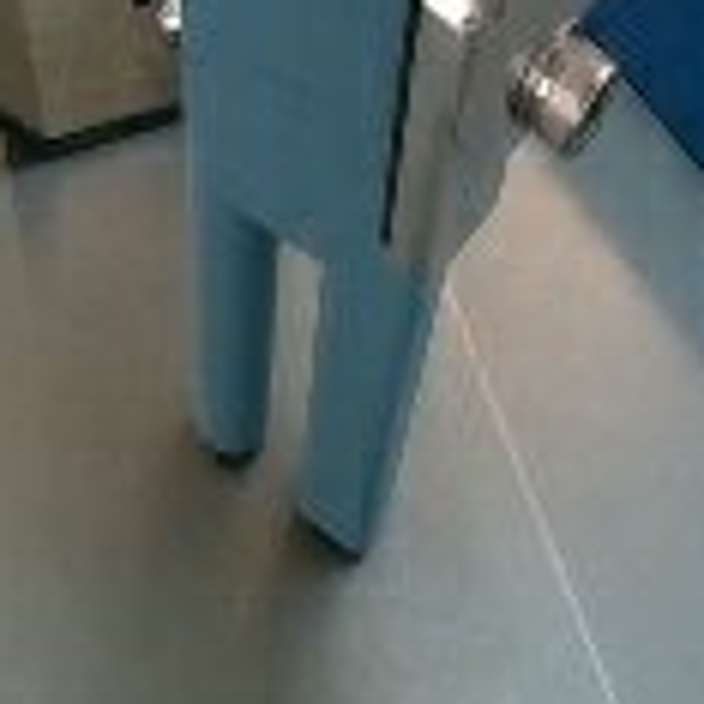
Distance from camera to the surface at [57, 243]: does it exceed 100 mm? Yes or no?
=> Yes
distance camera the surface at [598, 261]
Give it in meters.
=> 0.276 m
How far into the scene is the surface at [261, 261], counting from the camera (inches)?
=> 7.7 in
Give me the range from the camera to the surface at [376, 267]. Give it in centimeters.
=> 16.8 cm
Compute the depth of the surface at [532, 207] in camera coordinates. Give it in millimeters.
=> 282 mm
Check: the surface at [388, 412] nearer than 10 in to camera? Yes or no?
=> Yes
